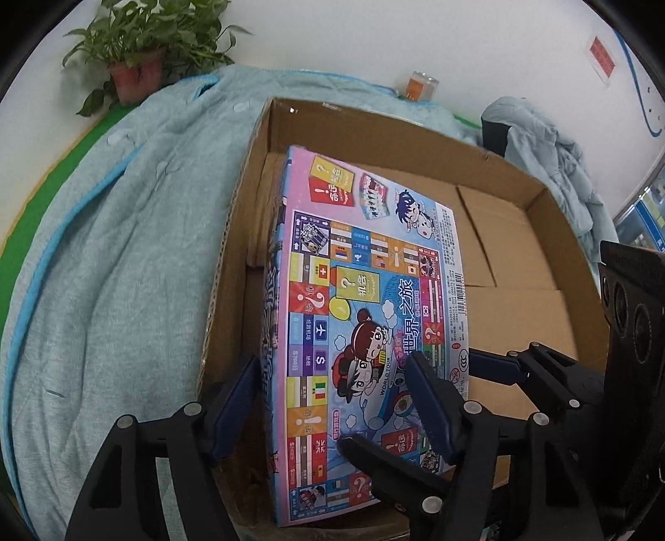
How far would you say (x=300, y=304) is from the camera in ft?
0.35

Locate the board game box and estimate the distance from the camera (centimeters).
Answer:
[366, 316], 12.2 centimeters

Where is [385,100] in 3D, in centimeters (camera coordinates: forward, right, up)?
(51.3, 13.4, 47.8)

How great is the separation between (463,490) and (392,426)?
0.272 feet

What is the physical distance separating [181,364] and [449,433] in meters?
0.17

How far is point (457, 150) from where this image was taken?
27.9 cm

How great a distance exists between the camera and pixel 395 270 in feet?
0.45

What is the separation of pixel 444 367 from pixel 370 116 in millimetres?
266

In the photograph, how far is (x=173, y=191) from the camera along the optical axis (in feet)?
0.75

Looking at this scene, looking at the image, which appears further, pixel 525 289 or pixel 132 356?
pixel 525 289

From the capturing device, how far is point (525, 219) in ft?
1.13

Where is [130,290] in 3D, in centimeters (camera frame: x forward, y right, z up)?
(16.8, -17.2, -0.2)

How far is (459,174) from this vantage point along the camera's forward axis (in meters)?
0.31

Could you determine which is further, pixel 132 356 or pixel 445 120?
pixel 445 120

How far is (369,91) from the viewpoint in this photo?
514mm

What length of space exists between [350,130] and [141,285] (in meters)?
0.27

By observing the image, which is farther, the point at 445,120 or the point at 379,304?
the point at 445,120

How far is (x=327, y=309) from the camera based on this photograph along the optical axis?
0.11 meters

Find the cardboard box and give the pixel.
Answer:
[553,217]
